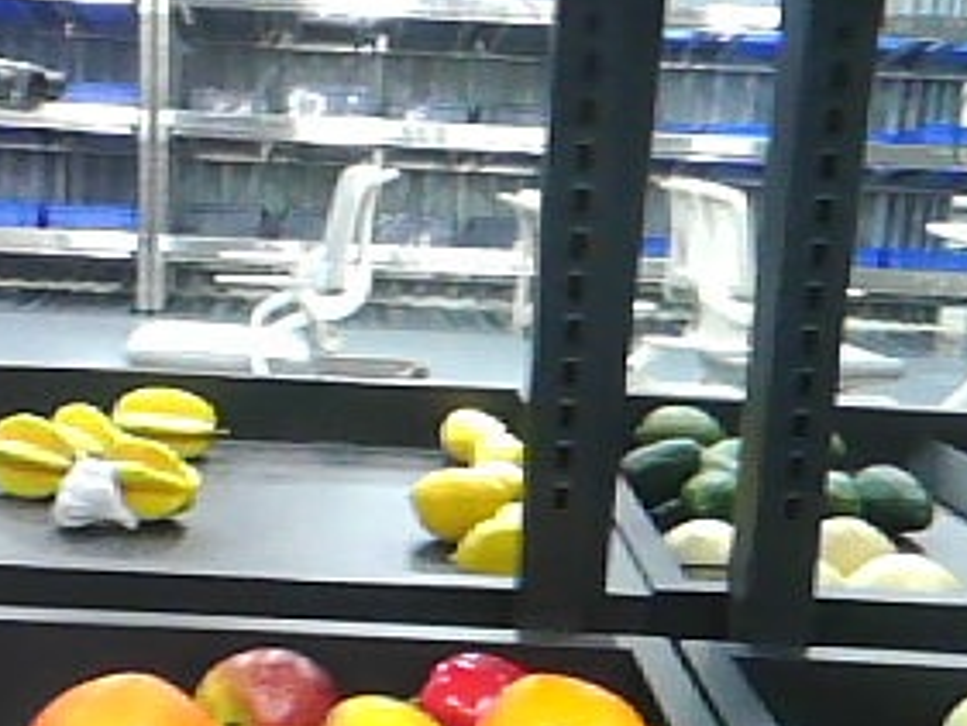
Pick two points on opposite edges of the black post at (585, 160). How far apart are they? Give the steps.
Physical size ~ 5.3 cm
Opposite edges: (549, 157), (645, 166)
Apparent size = sqrt((645 - 549)**2 + (166 - 157)**2) = 96 px
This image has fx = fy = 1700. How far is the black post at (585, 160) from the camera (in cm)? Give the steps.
Depth = focal length * physical size / apparent size = 1700 * 5.3 / 96 = 93.9 cm
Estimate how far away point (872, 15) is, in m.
0.906
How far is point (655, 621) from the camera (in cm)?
106.6
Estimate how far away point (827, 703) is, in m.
0.965
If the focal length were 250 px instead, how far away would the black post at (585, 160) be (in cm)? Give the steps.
Depth = focal length * physical size / apparent size = 250 * 5.3 / 96 = 13.8 cm
